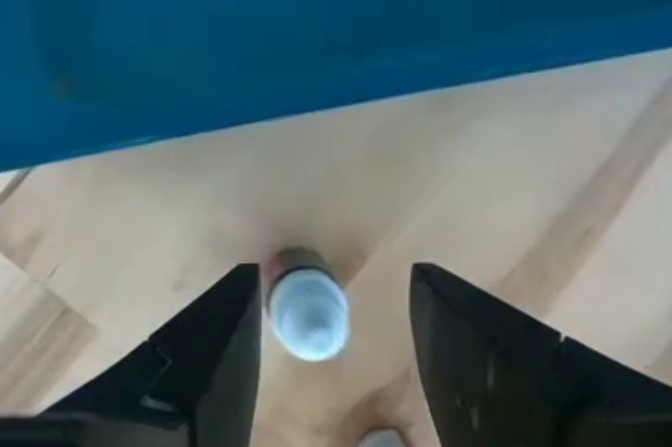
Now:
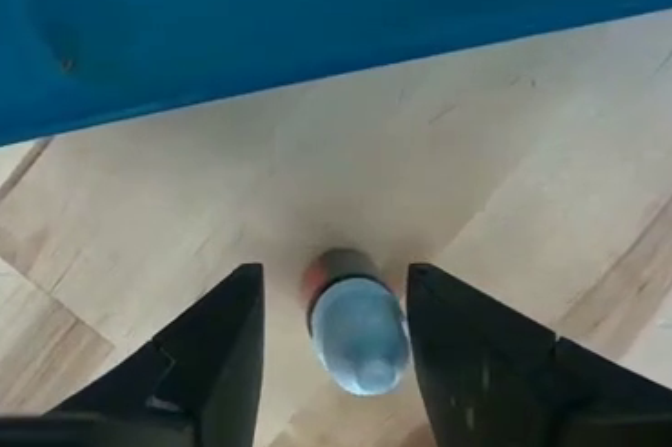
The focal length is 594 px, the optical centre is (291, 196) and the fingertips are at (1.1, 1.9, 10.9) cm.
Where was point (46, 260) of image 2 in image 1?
[40, 256]
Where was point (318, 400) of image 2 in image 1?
[274, 370]
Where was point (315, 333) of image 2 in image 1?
[272, 313]
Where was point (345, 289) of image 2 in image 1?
[298, 278]
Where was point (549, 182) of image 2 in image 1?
[469, 196]
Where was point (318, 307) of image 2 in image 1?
[275, 293]
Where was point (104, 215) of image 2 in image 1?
[93, 218]
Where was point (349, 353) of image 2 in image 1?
[300, 329]
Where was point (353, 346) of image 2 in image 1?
[302, 321]
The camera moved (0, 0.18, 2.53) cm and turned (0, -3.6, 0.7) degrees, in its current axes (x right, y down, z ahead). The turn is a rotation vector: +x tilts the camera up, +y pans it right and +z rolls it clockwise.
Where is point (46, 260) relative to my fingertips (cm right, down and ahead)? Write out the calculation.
Same point in image 1: (40, 256)
Lens distortion: small
Without the rotation = (40, 256) rotated by (0, 3.6, -0.7) degrees = (84, 257)
Disparity in x = 84 − 46 = 38 px
Pixels from centre = 84 − 291 = -207 px
Depth = (focal length × move right − pixels from centre × move ahead) ÷ disparity = (594 × 0 − (-207) × 2.53) ÷ 38 = (0 − (-523.71)) ÷ 38 = 523.71 ÷ 38 = 13.8 cm
Right of the camera = (x − centre x) × depth ÷ focal length = (46 − 291) × 13.8 ÷ 594 = -5.7 cm
Down from the camera = (y − centre y) × depth ÷ focal length = (260 − 196) × 13.8 ÷ 594 = 1.5 cm
From the fingertips = (right, down, depth) − fingertips = (-5.7, 1.5, 13.8) − (1.1, 1.9, 10.9) = (-6.8, -0.4, 2.9) cm
Between the fingers? no
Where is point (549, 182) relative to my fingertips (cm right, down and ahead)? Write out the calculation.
Same point in image 1: (469, 196)
Lens distortion: small
Without the rotation = (469, 196) rotated by (0, 3.6, -0.7) degrees = (510, 194)
Disparity in x = 510 − 549 = -39 px
Pixels from centre = 510 − 291 = 219 px
Depth = (focal length × move right − pixels from centre × move ahead) ÷ disparity = (594 × 0 − 219 × 2.53) ÷ (-39) = (0 − 554.07) ÷ (-39) = -554.07 ÷ (-39) = 14.2 cm
Right of the camera = (x − centre x) × depth ÷ focal length = (549 − 291) × 14.2 ÷ 594 = 6.2 cm
Down from the camera = (y − centre y) × depth ÷ focal length = (182 − 196) × 14.2 ÷ 594 = -0.3 cm
From the fingertips = (right, down, depth) − fingertips = (6.2, -0.3, 14.2) − (1.1, 1.9, 10.9) = (5.1, -2.2, 3.3) cm
Between the fingers? no
